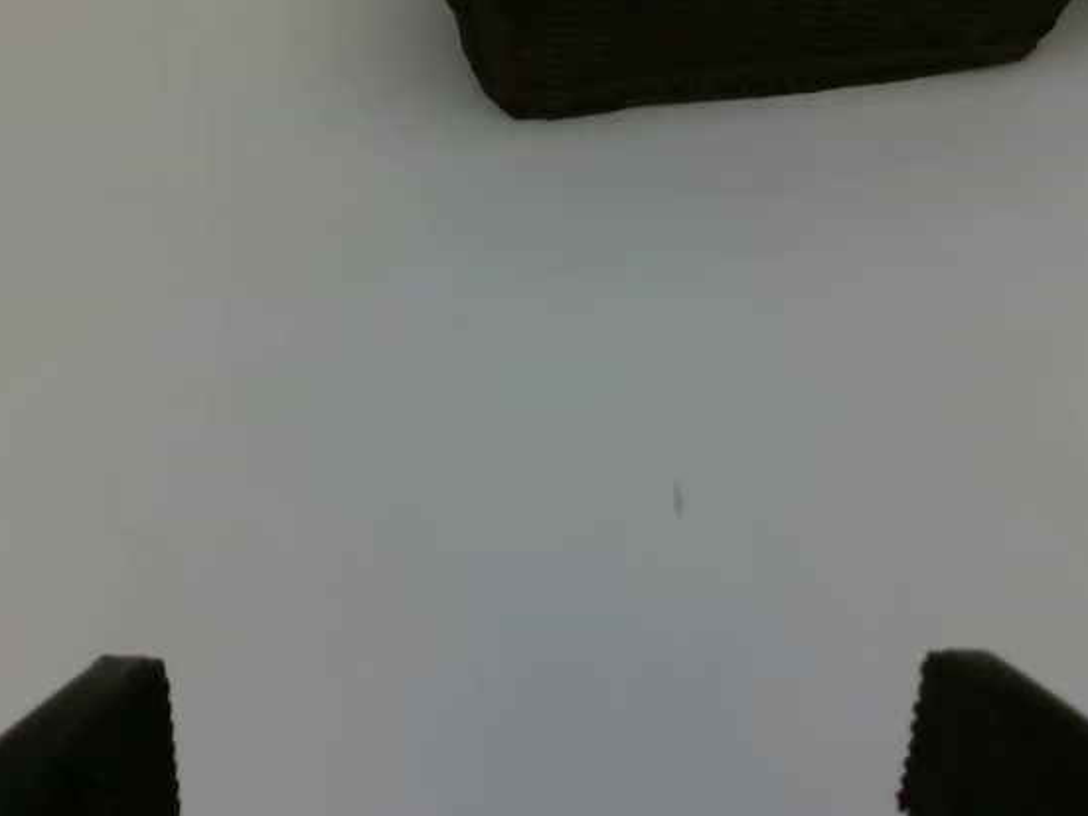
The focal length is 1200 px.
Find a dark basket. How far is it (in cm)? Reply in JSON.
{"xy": [757, 20], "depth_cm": 46.0}
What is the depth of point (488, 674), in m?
0.362
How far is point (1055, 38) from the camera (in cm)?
52.1
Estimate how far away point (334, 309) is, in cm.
44.3
